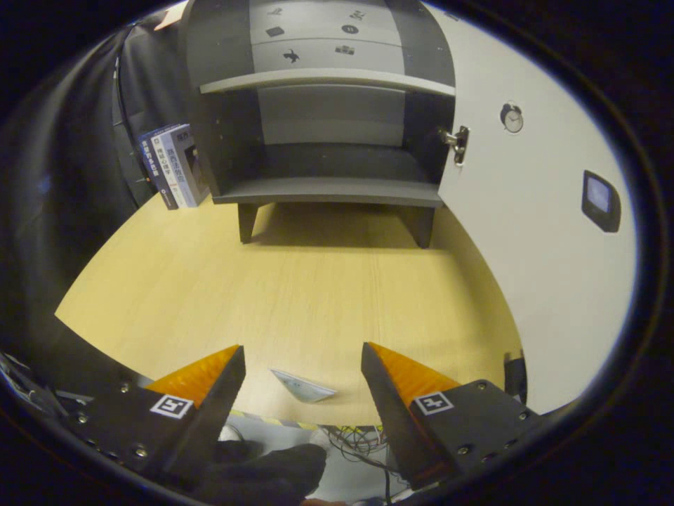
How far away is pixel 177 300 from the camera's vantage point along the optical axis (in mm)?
321

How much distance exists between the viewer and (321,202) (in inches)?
20.44

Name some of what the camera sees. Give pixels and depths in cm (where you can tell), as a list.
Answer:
- metal hinge (456, 143): 23.7 cm
- wooden table (286, 294): 34.1 cm
- grey cabinet (328, 133): 55.2 cm
- small round dial (511, 118)

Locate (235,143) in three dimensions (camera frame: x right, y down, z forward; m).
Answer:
(-0.176, -0.234, 0.346)

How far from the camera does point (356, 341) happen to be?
28.8 centimetres

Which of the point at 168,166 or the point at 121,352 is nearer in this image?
the point at 121,352

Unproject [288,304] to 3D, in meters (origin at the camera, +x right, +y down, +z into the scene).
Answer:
(-0.071, 0.088, 0.329)

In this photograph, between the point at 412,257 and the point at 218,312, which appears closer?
the point at 218,312

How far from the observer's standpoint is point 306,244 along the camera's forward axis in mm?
419

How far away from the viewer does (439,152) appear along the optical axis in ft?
1.122

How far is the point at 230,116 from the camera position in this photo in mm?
312

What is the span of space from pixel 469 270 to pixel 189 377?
436mm

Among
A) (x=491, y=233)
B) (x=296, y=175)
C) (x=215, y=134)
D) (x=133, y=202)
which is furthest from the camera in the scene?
(x=133, y=202)

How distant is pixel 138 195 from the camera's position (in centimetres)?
71.5

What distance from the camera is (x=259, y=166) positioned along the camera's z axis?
420 mm

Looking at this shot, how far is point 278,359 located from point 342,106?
2.137 ft

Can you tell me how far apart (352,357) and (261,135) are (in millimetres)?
591

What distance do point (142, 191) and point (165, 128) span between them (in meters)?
0.516
